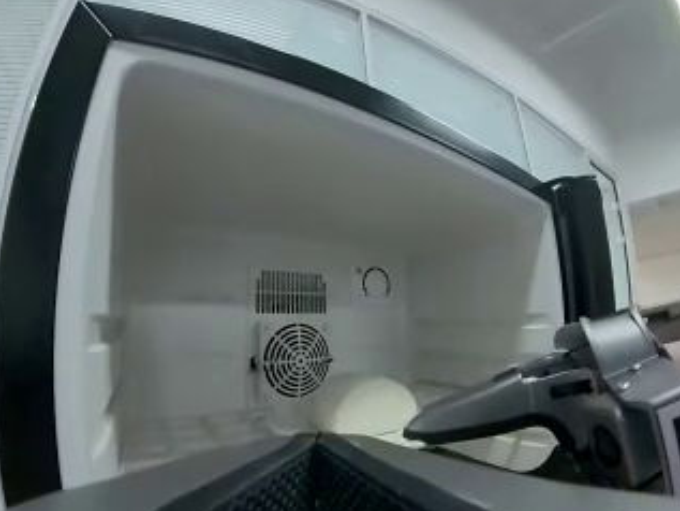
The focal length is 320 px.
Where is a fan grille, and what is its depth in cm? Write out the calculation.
Position in the image: (294, 357)
Edges: (297, 323), (297, 398)
Apparent span = 398 - 323 = 75 px
Actual span ≈ 8.1 cm
Distance from the camera = focal length × actual span / apparent span = 320 × 8.1 / 75 = 34.6 cm
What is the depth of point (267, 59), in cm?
13.3
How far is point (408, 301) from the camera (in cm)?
43.2
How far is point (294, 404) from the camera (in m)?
0.331
